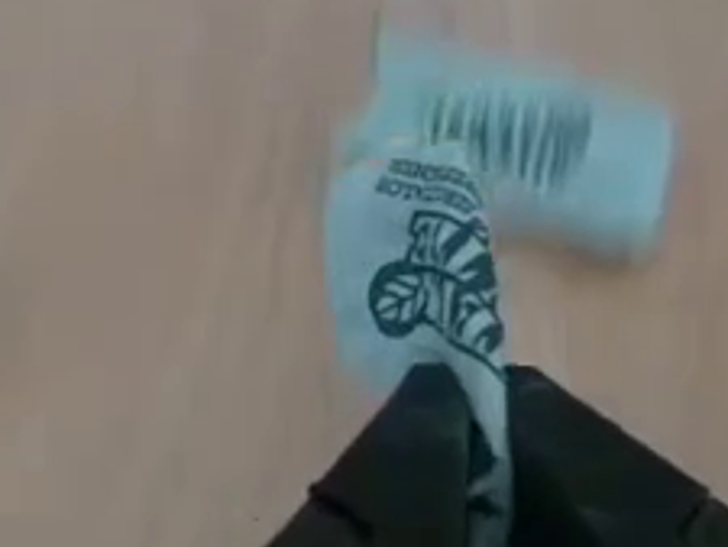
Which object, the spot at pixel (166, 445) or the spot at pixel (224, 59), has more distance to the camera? The spot at pixel (224, 59).
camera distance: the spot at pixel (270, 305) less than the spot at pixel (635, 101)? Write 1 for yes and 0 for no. 1
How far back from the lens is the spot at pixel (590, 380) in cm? Approximately 16.9 centimetres.
